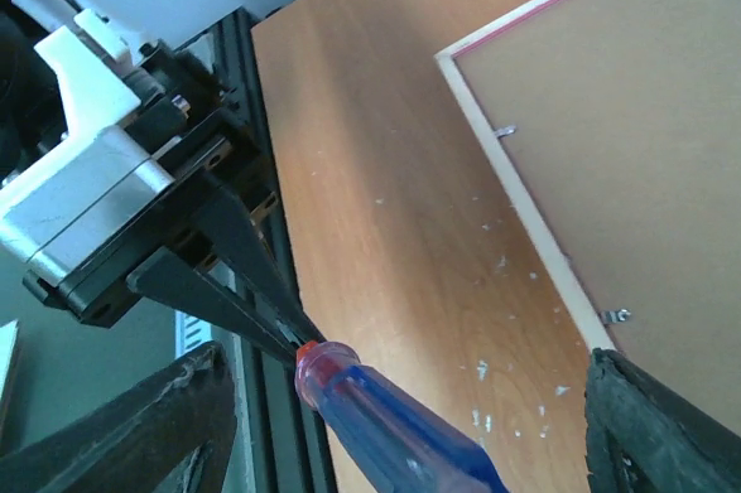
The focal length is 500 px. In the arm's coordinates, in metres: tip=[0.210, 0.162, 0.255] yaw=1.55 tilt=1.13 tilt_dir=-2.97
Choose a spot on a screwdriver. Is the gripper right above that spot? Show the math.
Screwdriver: at (388, 440)
Going straight down, the gripper lands at: (575, 480)
Offset right in the image ≈ -0.020 m
Offset up in the image ≈ -0.008 m (as if seen from straight overhead; perspective puts the point's pixel above the landing spot)
Image right, in the arm's axes = (cos(yaw), sin(yaw)) = (cos(1.55), sin(1.55)) = (0.021, 1.000)
Image up, in the arm's axes = (-sin(yaw), cos(yaw)) = (-1.000, 0.021)
Move = offset right × image right + offset up × image up = -0.020 × (0.021, 1.000) + (-0.008) × (-1.000, 0.021) = (0.008, -0.020) m
Target = tip + move = (0.210, 0.162) + (0.008, -0.020) = (0.218, 0.142) m
Distance to move = √(0.008² + (-0.020)²) = 0.022 m
Lined up (within 0.02 m)? 0.022 ≥ 0.02, so no
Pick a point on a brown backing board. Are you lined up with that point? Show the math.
Brown backing board: at (652, 90)
Going straight down, the gripper lands at: (575, 480)
Offset right in the image ≈ 0.109 m
Offset up in the image ≈ 0.259 m
Image right, in the arm's axes = (cos(yaw), sin(yaw)) = (cos(1.55), sin(1.55)) = (0.021, 1.000)
Image up, in the arm's axes = (-sin(yaw), cos(yaw)) = (-1.000, 0.021)
Move = offset right × image right + offset up × image up = 0.109 × (0.021, 1.000) + 0.259 × (-1.000, 0.021) = (-0.257, 0.114) m
Target = tip + move = (0.210, 0.162) + (-0.257, 0.114) = (-0.047, 0.276) m
Distance to move = √((-0.257)² + 0.114²) = 0.281 m
Lined up (within 0.02 m)? 0.281 ≥ 0.02, so no
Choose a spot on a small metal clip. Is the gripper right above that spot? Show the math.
Small metal clip: at (610, 317)
Going straight down, the gripper lands at: (575, 480)
Offset right in the image ≈ 0.039 m
Offset up in the image ≈ 0.089 m
Image right, in the arm's axes = (cos(yaw), sin(yaw)) = (cos(1.55), sin(1.55)) = (0.021, 1.000)
Image up, in the arm's axes = (-sin(yaw), cos(yaw)) = (-1.000, 0.021)
Move = offset right × image right + offset up × image up = 0.039 × (0.021, 1.000) + 0.089 × (-1.000, 0.021) = (-0.088, 0.041) m
Target = tip + move = (0.210, 0.162) + (-0.088, 0.041) = (0.122, 0.203) m
Distance to move = √((-0.088)² + 0.041²) = 0.097 m
Lined up (within 0.02 m)? 0.097 ≥ 0.02, so no
